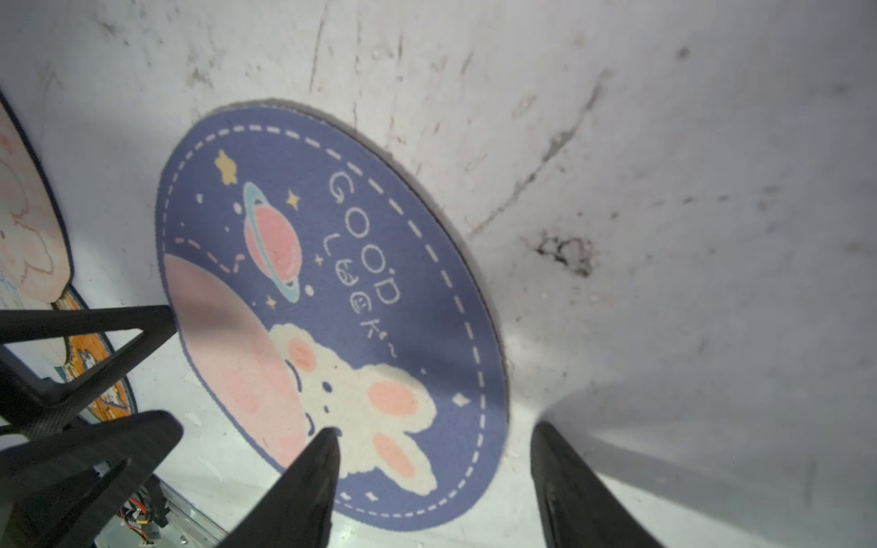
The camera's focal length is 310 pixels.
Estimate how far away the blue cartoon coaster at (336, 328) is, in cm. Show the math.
Real size: about 17.0 cm
Edges: (191, 129), (471, 506)
Size in the image = sqrt((471 - 191)^2 + (506 - 129)^2) = 470 px
Depth = focal length * real size / size in the image = 310 * 17.0 / 470 = 11.2 cm
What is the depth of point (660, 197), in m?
0.064
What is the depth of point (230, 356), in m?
0.159
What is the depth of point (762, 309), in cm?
6.3
